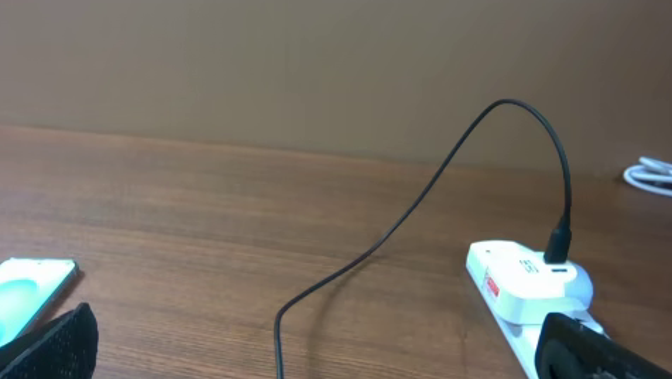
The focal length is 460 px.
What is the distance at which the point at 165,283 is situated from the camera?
0.382 meters

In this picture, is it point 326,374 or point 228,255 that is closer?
point 326,374

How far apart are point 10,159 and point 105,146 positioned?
4.53 inches

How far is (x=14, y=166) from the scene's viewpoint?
22.05 inches

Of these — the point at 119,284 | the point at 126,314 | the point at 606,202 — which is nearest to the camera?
the point at 126,314

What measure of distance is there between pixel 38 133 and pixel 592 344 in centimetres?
76.2

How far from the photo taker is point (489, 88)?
575 mm

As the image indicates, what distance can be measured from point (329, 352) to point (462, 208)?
0.255 m

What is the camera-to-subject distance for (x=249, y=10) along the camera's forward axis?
562 mm

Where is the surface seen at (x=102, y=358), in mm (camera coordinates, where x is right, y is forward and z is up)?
(-160, 312, -115)

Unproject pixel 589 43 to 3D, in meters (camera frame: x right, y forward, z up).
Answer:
(0.296, 0.535, 0.171)

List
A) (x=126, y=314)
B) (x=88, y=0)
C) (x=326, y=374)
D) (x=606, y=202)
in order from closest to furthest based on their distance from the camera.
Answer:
(x=326, y=374), (x=126, y=314), (x=606, y=202), (x=88, y=0)

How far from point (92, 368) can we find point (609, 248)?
487 millimetres

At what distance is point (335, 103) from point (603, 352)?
55.0cm

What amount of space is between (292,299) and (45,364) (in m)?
0.304

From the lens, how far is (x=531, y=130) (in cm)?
59.4

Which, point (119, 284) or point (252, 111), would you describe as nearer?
point (119, 284)

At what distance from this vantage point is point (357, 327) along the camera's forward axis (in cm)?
35.2

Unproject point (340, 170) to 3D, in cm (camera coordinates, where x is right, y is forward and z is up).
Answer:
(0.6, 58.7, 2.5)

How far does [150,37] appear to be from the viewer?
59.4 cm

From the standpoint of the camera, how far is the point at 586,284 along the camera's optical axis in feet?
1.060

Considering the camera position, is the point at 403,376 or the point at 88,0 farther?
the point at 88,0

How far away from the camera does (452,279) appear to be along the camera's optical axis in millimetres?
407
